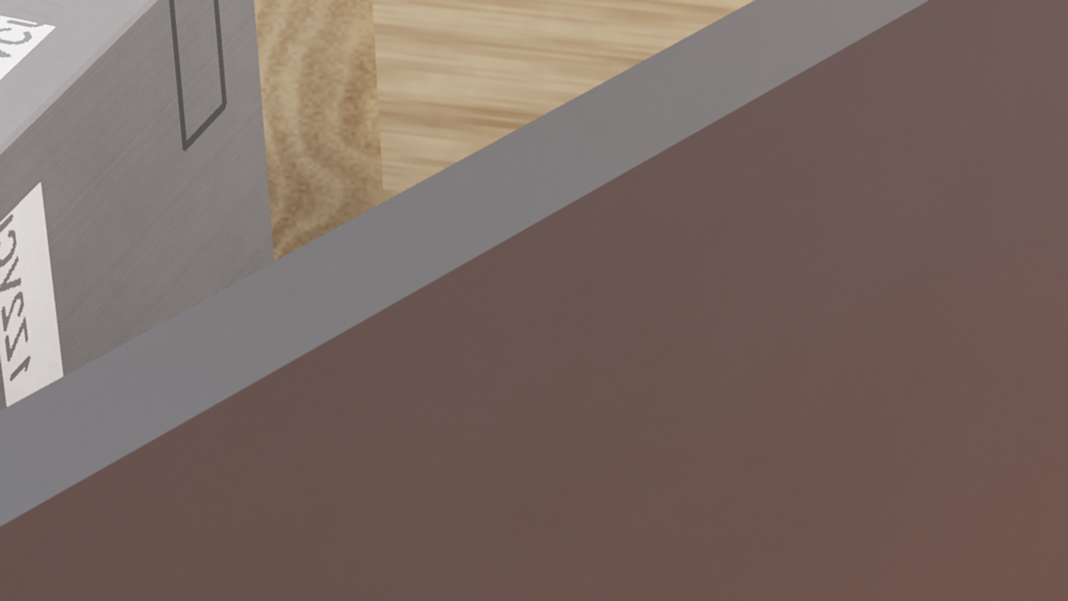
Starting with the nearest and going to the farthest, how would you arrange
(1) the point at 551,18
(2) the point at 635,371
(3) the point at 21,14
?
(2) the point at 635,371 → (3) the point at 21,14 → (1) the point at 551,18

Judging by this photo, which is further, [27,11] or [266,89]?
[266,89]

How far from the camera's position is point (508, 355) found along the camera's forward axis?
0.540 meters

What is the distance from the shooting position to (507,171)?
545mm

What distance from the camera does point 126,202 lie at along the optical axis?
0.662 m

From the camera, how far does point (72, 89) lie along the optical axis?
635 mm

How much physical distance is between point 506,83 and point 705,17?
0.187 ft

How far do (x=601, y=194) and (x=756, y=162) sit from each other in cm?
3.5

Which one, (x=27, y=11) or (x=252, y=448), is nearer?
(x=252, y=448)

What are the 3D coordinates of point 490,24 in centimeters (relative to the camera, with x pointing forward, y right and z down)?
(93.9, -1.1, -6.9)

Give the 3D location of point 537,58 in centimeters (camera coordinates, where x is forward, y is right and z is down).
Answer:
(94.1, 0.1, -6.0)

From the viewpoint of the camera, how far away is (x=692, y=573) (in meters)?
0.597

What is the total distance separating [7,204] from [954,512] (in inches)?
6.67

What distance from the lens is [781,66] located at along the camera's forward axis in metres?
0.568

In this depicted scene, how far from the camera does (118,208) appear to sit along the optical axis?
66.0cm

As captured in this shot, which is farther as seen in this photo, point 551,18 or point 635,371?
point 551,18

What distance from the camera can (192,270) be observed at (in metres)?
0.692

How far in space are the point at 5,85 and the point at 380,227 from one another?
12.2 cm

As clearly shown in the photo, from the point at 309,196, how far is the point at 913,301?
1.295ft

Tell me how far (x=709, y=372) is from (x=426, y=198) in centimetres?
6.3

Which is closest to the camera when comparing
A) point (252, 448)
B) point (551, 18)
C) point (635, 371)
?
point (252, 448)

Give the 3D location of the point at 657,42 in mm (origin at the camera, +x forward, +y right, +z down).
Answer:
(929, 30, -64)

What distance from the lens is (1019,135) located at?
24.32 inches
